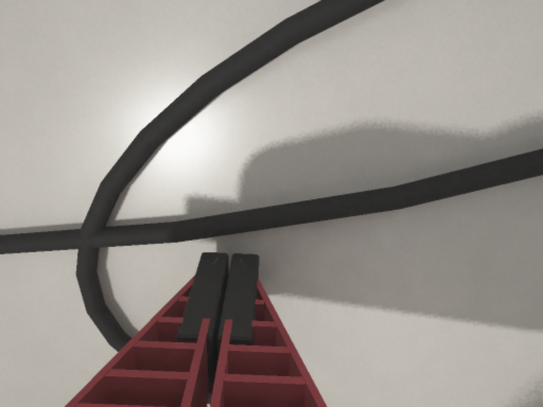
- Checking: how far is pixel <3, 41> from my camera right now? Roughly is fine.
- Depth: 103 millimeters.
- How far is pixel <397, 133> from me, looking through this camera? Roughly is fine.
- Its depth is about 98 millimeters.
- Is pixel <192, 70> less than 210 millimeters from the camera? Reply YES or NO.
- YES
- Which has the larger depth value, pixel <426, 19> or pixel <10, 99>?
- Pixel <10, 99> is deeper.
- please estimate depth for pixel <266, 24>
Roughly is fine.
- 93 millimeters from the camera.
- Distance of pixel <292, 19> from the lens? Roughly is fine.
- It's 86 millimeters away.
